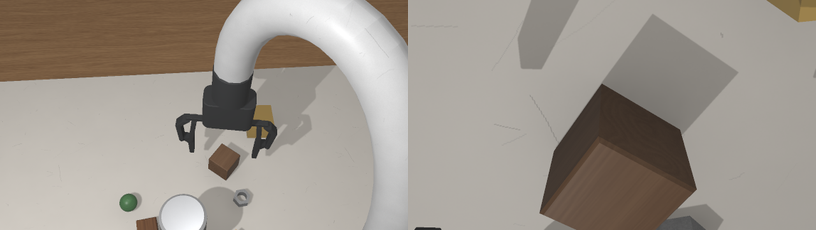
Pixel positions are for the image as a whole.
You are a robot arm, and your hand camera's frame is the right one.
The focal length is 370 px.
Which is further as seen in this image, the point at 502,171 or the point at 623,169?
the point at 502,171

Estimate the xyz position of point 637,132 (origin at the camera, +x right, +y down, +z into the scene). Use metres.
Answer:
(0.009, 0.006, 0.133)

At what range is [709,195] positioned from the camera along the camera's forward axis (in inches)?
7.06

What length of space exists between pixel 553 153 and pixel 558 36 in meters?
0.052

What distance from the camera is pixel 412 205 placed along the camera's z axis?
0.604 feet

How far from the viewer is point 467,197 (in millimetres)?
181

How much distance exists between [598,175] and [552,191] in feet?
0.070

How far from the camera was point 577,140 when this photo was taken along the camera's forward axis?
136 millimetres

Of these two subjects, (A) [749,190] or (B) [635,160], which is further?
(A) [749,190]

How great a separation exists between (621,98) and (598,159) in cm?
3.7

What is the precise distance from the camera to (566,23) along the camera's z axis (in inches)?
5.37

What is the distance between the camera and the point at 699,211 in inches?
7.28

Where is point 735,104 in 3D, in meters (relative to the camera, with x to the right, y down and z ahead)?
(0.051, -0.004, 0.154)

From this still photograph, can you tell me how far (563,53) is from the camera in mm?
143

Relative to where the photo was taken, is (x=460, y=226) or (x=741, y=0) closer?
(x=741, y=0)

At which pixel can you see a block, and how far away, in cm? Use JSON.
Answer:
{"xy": [617, 169], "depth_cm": 12.1}

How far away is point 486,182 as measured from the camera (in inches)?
6.94
